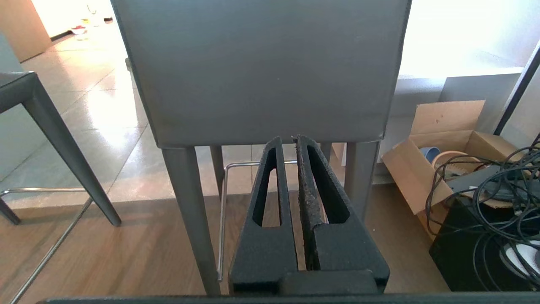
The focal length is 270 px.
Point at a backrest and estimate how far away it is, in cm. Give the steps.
Pixel: (257, 70)
Edges: (134, 74), (397, 74)
Apparent span = 397 − 134 = 263 px
Real span ≈ 36.0 cm
Distance = focal length × real span ÷ apparent span = 270 × 36.0 ÷ 263 = 37.0 cm
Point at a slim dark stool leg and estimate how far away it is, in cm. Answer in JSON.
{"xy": [40, 108], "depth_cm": 65.4}
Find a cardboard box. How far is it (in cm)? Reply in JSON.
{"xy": [445, 119], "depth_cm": 95.7}
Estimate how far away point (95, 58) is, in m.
2.564
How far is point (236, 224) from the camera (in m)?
0.967
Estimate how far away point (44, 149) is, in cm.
135.4
